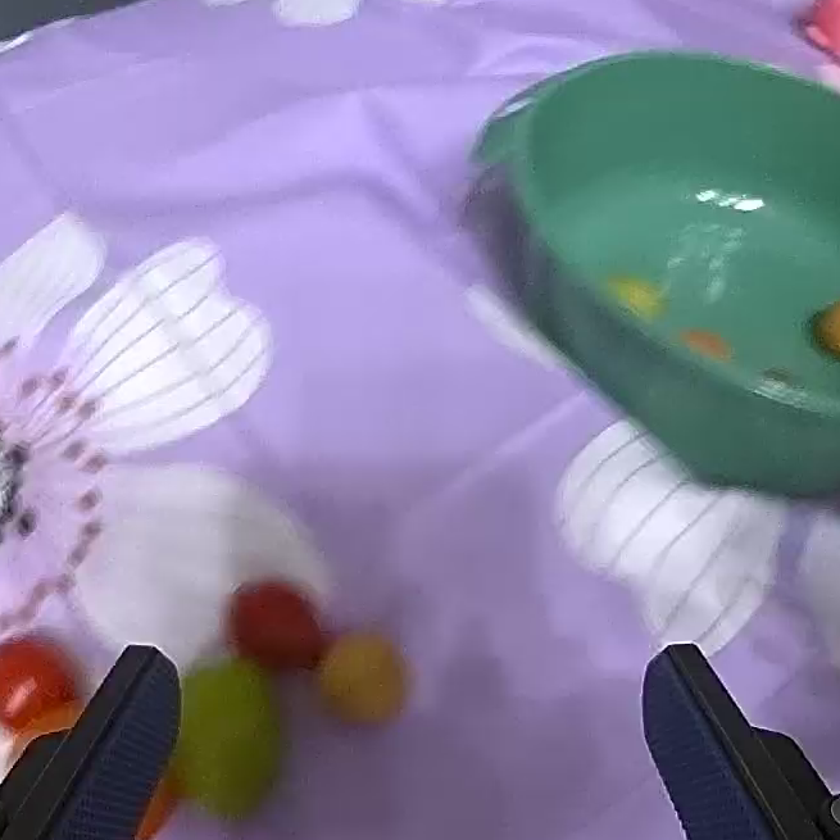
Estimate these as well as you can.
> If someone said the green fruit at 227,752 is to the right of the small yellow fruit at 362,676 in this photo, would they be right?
no
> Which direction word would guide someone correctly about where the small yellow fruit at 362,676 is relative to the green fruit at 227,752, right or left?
right
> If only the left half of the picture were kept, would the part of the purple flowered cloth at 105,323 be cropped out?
no
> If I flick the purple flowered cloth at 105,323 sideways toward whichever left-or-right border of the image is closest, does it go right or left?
left
